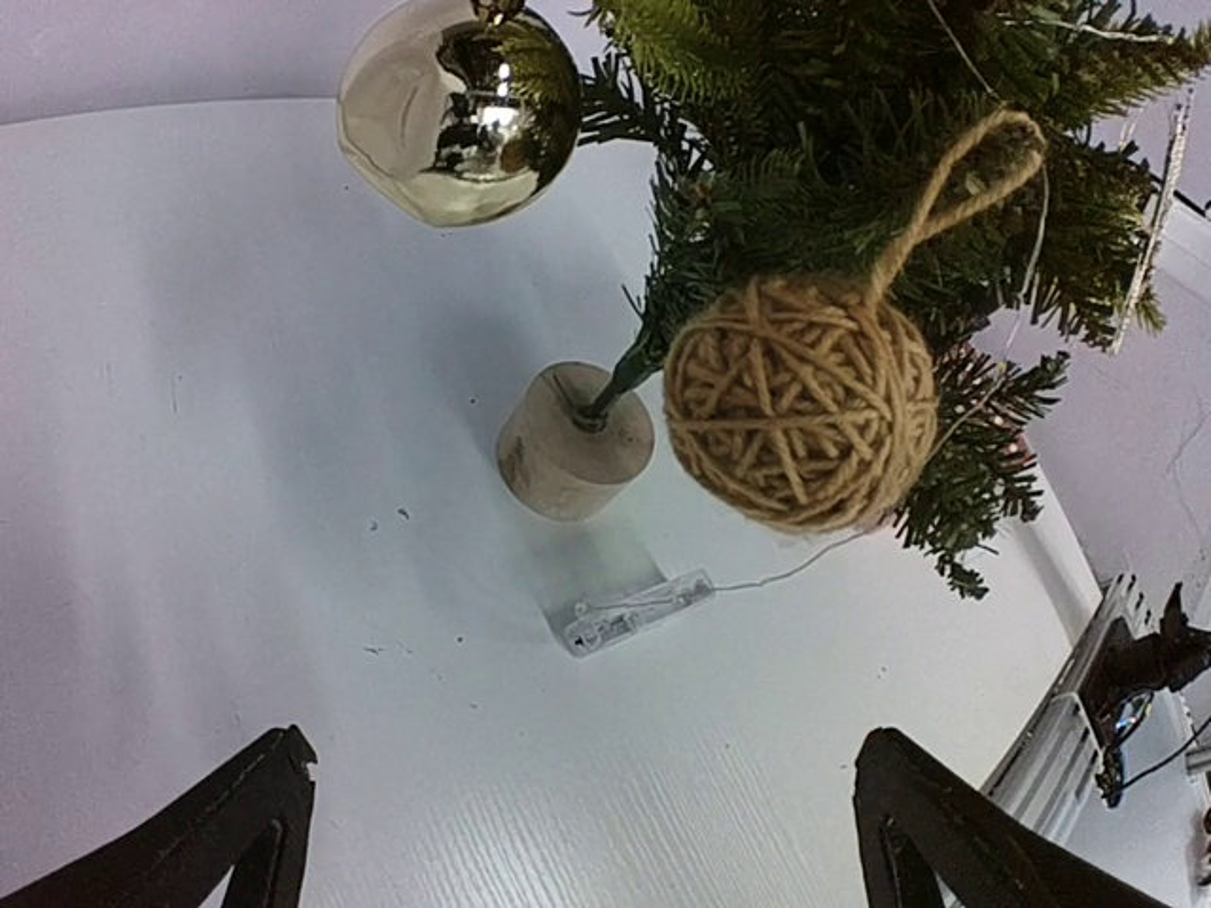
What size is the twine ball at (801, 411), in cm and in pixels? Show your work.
Real size ≈ 4.7 cm
Opposite edges: (801, 280), (801, 530)
Apparent size = 530 - 280 = 250 px
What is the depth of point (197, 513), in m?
0.27
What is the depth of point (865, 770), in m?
0.09
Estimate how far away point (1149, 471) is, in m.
0.60
